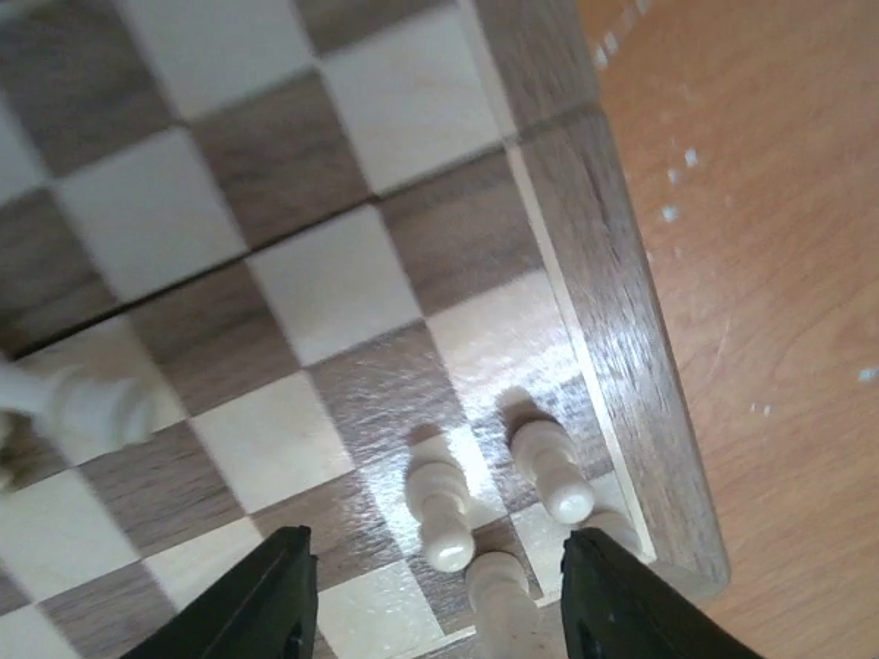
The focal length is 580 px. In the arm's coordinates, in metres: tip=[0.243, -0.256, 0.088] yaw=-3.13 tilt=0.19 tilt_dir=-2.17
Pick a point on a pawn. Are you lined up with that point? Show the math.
Pawn: pixel (543, 448)
Spot straight below the gripper: (418, 438)
Gap right in the picture ≈ 0.029 m
Gap up in the picture ≈ 0.001 m
Picture right, in the arm's axes = (cos(yaw), sin(yaw)) = (cos(-3.13), sin(-3.13)) = (-1.000, -0.012)
Picture up, in the arm's axes = (-sin(yaw), cos(yaw)) = (0.012, -1.000)
Move = gap right * picture right + gap up * picture up = 0.029 * (-1.000, -0.012) + 0.001 * (0.012, -1.000) = (-0.029, -0.001) m
Goal = tip + move = (0.243, -0.256) + (-0.029, -0.001) = (0.214, -0.257) m
Length of the move = sqrt((-0.029)^2 + (-0.001)^2) = 0.029 m
Lined up (within 0.02 m)? 0.029 >= 0.02, so no
